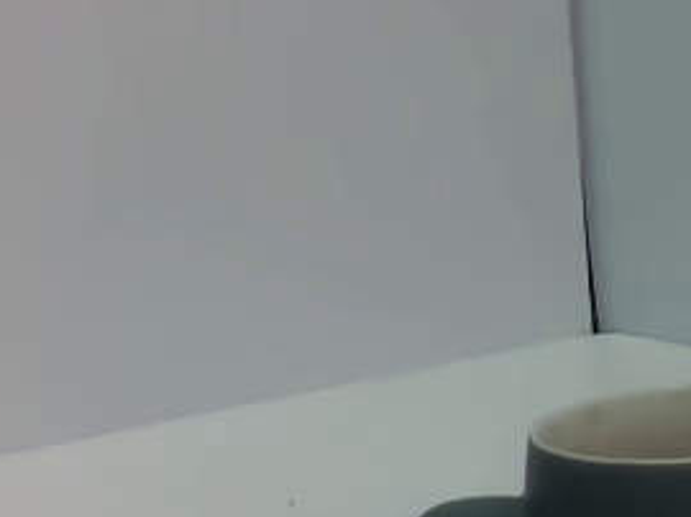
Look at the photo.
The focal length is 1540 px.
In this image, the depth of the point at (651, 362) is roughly 873 mm.
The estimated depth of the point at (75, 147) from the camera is 838 mm.
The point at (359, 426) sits 810 mm from the camera.
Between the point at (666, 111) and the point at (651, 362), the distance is 145 mm.
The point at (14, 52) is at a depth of 821 mm.
